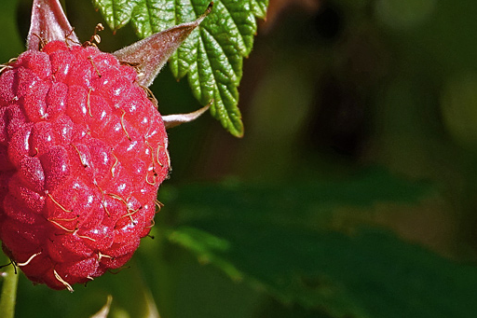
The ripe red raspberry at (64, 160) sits 4.6 inches from the camera.
